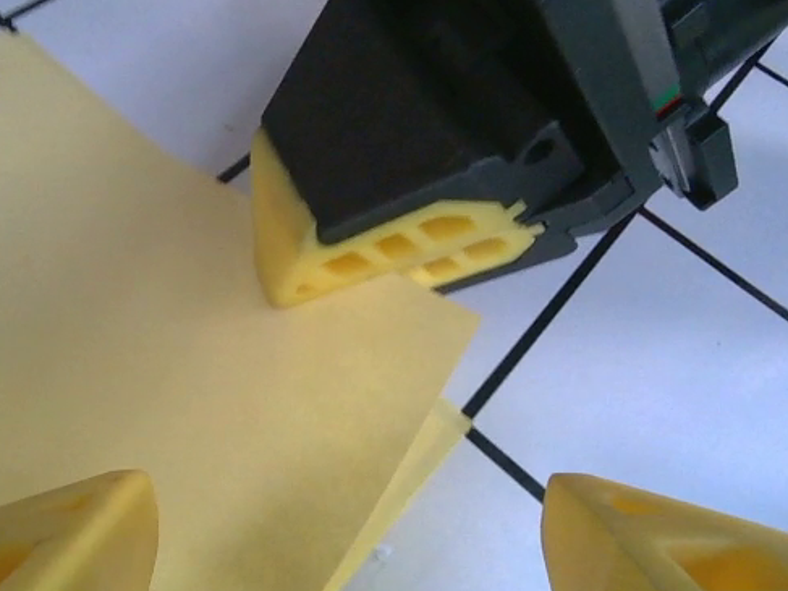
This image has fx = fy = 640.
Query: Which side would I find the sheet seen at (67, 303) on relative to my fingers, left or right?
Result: Left.
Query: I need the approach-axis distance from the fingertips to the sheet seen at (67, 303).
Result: 8 centimetres.
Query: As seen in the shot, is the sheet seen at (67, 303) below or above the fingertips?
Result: Above.
